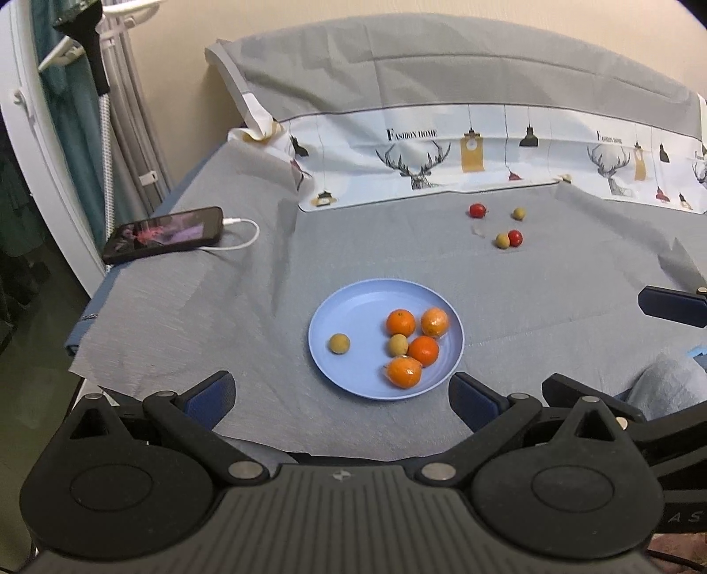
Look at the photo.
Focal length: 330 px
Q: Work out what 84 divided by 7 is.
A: 84 divided by 7 is 12.
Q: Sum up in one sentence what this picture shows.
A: A black gripper faces a grey-cloth-covered surface with a blue plate of small round fruits on it.
Q: Estimate depth: pixel column 137, row 382.
A: Approximately 9.2 inches.
Q: which one is more distant the white deer-print cloth strip at column 486, row 159 or the red cherry tomato at column 477, row 210
A: The white deer-print cloth strip is farther.
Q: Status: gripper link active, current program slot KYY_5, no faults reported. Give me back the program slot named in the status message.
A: Program slot KYY_5.
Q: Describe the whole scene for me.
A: A surface covered in grey cloth holds a blue plate with orange and tan round fruits on it, and a few small red and tan ones lie loose further back. A white strip printed with deer heads and hanging lamps runs along the back, and a phone with a white cable rests on the left. Black gripper parts fill the bottom of the view, with another black device at the right edge.
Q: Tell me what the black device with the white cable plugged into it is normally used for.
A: It looks like a smartphone, which is normally used for calls, messages and apps.
Q: Estimate the true distance between pixel column 624, row 348 and the red cherry tomato at column 477, row 210.
A: 15.3 inches
